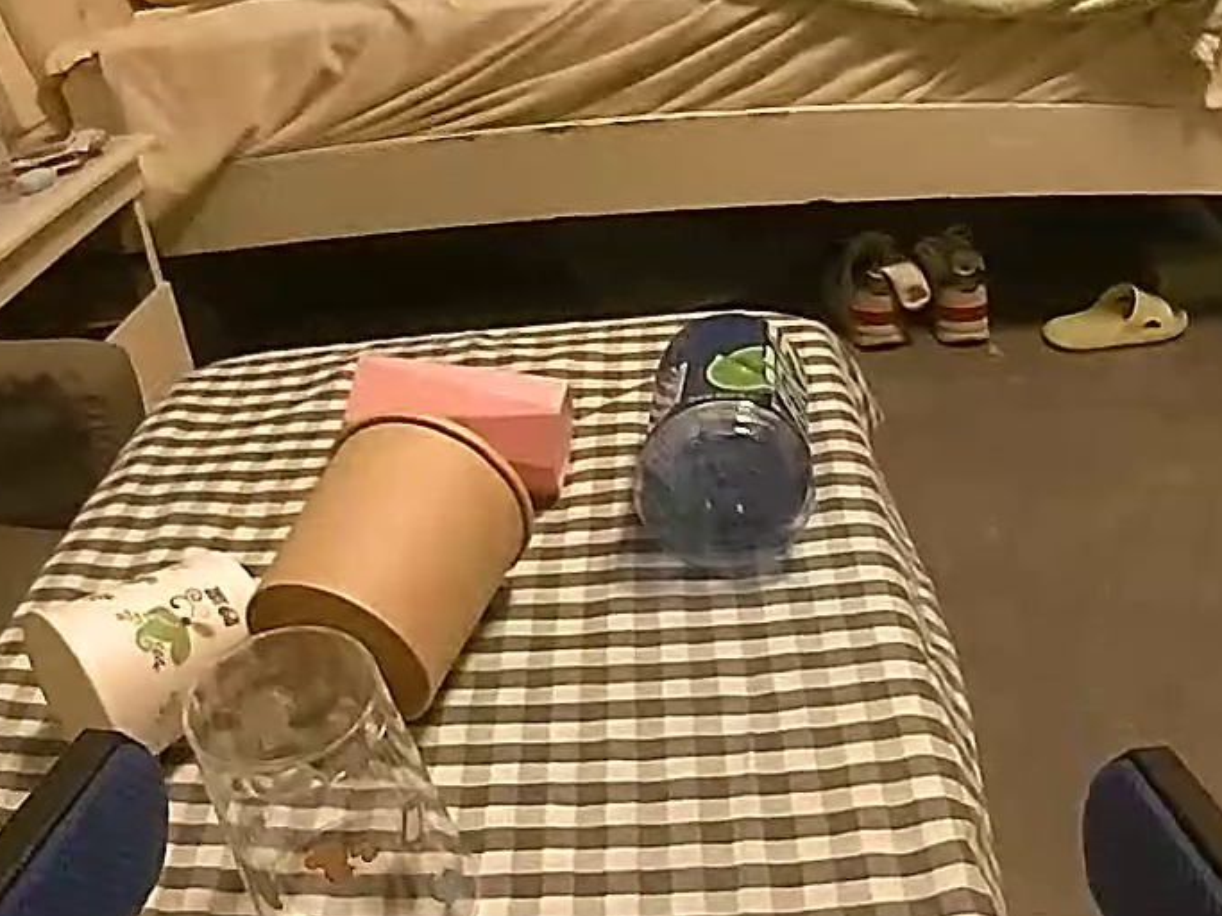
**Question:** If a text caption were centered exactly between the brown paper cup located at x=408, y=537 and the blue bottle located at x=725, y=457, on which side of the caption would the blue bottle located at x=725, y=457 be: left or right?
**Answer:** Right.

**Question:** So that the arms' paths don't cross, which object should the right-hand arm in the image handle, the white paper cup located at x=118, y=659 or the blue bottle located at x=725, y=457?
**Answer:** The blue bottle.

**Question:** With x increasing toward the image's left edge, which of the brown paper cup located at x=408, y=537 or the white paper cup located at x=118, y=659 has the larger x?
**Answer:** The white paper cup.

